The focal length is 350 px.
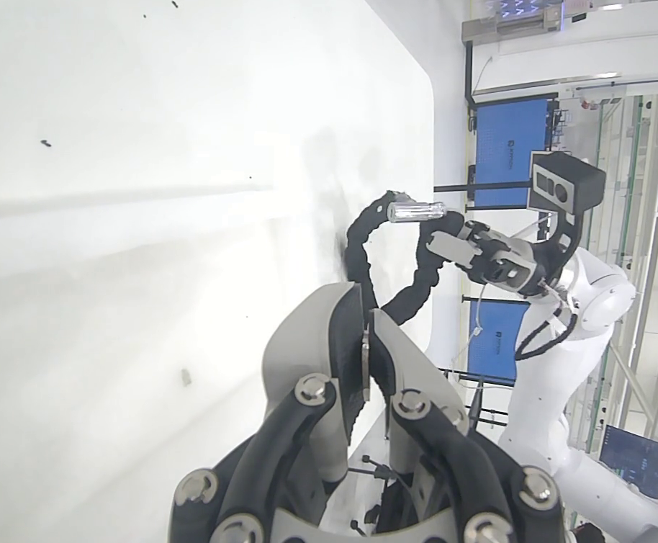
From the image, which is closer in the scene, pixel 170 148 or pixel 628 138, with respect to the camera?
pixel 170 148

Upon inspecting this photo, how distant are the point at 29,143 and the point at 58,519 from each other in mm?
178

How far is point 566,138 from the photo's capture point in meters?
4.066

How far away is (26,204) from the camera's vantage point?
0.165m

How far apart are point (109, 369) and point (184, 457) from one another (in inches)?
3.13

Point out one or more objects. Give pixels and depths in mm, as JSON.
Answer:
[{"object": "key", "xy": [365, 365], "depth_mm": 122}]

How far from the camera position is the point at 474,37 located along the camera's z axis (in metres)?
3.975

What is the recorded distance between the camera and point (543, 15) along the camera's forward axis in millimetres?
3553

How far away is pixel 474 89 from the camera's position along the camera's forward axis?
4.151 metres

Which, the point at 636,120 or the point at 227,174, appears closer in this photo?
the point at 227,174

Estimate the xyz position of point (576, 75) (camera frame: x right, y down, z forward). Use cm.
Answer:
(263.3, -211.9, 353.7)

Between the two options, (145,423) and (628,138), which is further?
(628,138)

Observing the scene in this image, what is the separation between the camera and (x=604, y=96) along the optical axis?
3594 millimetres

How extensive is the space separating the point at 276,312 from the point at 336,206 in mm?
166

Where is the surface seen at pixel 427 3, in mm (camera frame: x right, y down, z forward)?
(855, -2329, 3066)

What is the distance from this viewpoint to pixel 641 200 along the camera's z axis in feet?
12.984

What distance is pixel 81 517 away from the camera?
0.542 ft

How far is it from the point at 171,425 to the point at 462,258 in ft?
0.938
